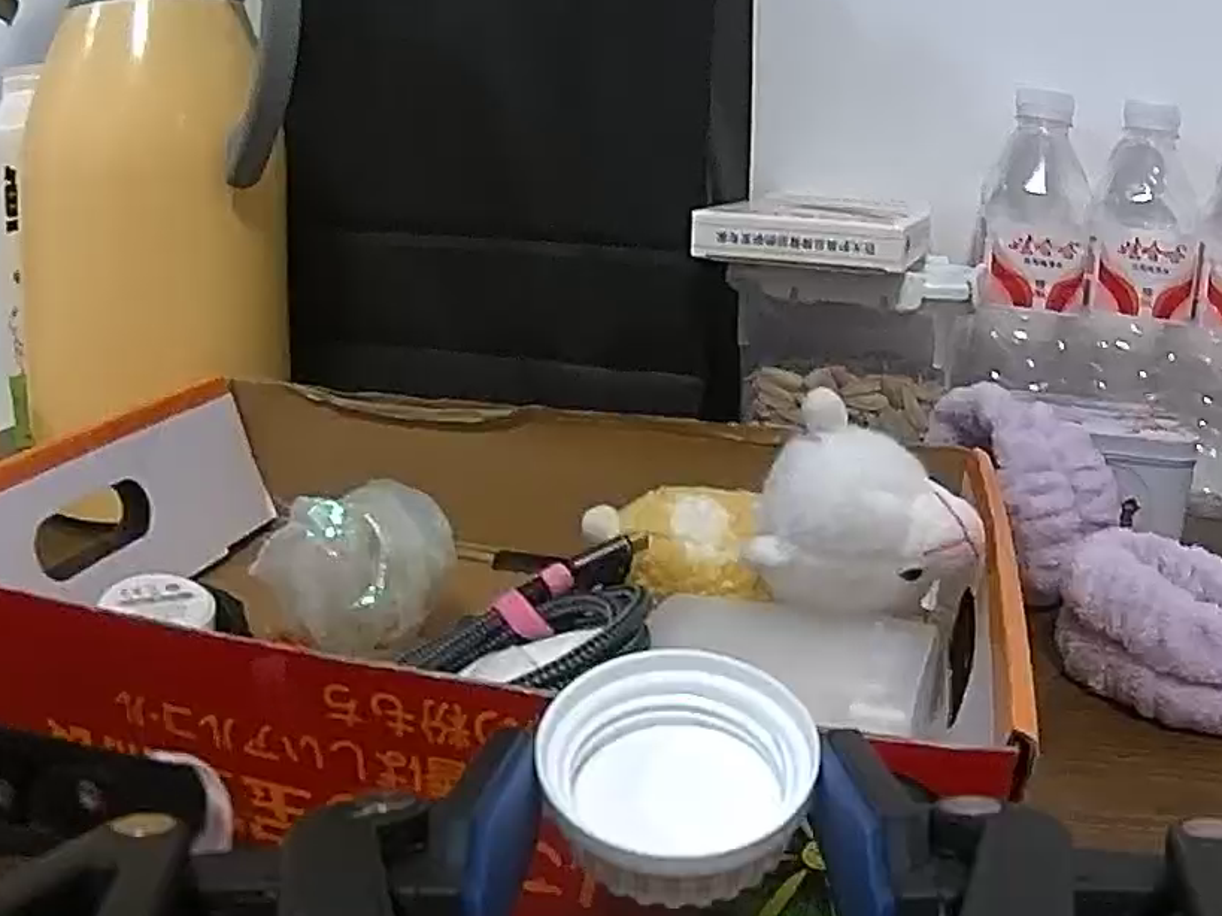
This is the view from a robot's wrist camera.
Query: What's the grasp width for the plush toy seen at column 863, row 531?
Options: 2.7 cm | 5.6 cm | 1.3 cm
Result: 5.6 cm
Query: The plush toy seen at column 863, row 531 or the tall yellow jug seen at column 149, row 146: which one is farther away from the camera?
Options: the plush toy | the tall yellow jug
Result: the tall yellow jug
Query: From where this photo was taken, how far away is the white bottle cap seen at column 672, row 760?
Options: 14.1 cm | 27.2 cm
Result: 14.1 cm
